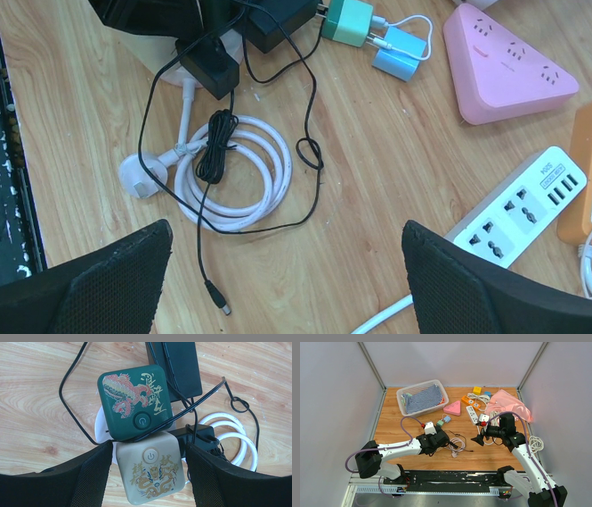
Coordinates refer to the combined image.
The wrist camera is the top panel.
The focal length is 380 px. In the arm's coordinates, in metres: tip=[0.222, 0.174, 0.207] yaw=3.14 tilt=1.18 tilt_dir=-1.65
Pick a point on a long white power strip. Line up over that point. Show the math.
Long white power strip: at (519, 204)
Going straight down, the gripper lands at: (255, 269)
Error right in the image: about 0.234 m
Error up in the image: about 0.057 m
Image right, in the arm's axes = (cos(yaw), sin(yaw)) = (cos(3.14), sin(3.14)) = (-1.000, 0.002)
Image up, in the arm's axes = (-sin(yaw), cos(yaw)) = (-0.002, -1.000)
Move = error right * image right + error up * image up = 0.234 * (-1.000, 0.002) + 0.057 * (-0.002, -1.000) = (-0.234, -0.057) m
New position = tip + move = (0.222, 0.174) + (-0.234, -0.057) = (-0.012, 0.117) m
Length of the move = sqrt((-0.234)^2 + (-0.057)^2) = 0.241 m
Lined up before moving (within 0.02 m)? 0.241 >= 0.02, so no
